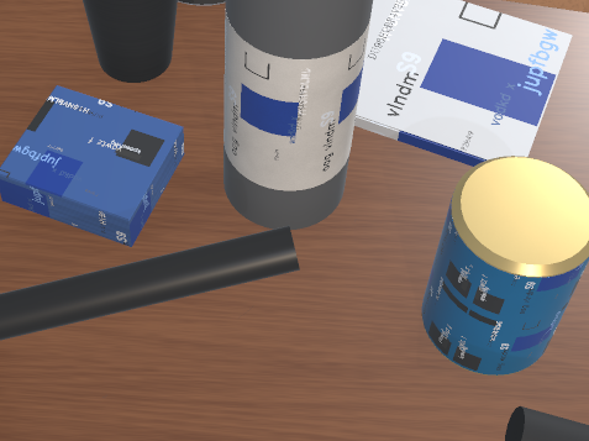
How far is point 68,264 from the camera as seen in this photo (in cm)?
66.2

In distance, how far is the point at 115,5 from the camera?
679 mm

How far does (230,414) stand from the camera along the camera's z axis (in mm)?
614

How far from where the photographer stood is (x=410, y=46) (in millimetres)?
767

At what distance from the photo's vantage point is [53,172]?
2.183ft

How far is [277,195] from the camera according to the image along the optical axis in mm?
658

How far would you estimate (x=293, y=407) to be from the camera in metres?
0.619

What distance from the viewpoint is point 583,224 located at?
1.851 feet

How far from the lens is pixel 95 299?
0.529 metres
